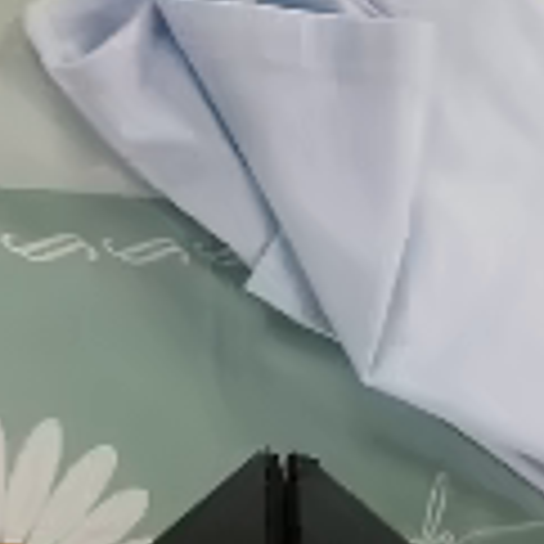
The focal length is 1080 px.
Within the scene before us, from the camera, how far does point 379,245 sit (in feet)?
1.297

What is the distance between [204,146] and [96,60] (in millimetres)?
47

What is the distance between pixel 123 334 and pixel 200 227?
4.9cm

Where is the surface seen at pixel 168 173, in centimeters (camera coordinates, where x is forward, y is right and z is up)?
(37.9, -3.6, 3.4)

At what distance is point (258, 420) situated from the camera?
0.387m

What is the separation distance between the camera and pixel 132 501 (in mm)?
358

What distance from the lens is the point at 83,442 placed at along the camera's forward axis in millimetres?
351

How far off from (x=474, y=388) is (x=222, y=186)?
0.396 feet

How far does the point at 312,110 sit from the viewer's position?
0.411 m

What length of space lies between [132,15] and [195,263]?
8.8cm

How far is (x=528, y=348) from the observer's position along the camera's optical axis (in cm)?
41.9

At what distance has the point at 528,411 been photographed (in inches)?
16.36

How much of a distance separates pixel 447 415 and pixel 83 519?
0.142 meters

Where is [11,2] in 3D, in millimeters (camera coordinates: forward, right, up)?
(357, -84, 87)

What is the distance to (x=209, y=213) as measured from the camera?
1.267ft

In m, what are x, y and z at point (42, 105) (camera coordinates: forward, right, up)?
(0.359, -0.075, 0.054)

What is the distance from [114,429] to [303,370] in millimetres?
78

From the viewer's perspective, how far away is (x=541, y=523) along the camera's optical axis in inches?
17.83
